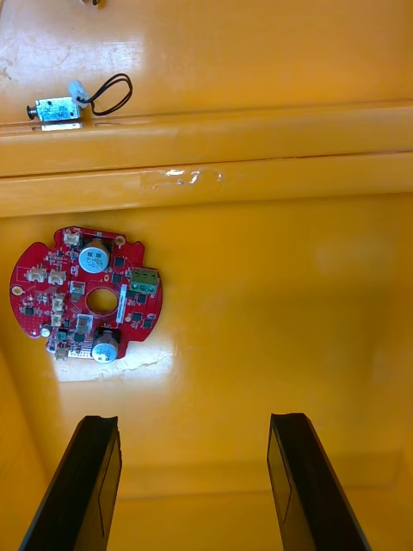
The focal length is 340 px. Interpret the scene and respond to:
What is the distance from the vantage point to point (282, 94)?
17.5cm

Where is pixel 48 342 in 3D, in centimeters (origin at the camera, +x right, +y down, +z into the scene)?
(-9.7, 4.8, 21.7)

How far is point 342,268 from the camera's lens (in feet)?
0.69

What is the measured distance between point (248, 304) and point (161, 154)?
0.415ft

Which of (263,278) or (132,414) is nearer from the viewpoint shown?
(263,278)

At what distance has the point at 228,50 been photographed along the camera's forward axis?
0.17 m

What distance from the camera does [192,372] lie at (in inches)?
9.58

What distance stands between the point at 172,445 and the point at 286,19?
0.964 ft

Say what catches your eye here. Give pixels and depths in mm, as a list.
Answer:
- round red circuit board [85,293]: 207 mm

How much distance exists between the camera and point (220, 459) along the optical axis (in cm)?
27.8

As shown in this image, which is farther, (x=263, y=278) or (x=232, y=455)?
(x=232, y=455)

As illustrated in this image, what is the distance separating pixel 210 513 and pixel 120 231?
0.25 meters

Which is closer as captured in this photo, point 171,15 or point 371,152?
point 371,152

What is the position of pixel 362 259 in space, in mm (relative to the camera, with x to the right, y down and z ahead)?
(102, -5, 210)

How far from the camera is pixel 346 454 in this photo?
0.907 ft

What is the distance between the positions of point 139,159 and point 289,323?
153 millimetres

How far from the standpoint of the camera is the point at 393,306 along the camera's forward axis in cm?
22.3

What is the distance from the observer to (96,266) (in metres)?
0.18
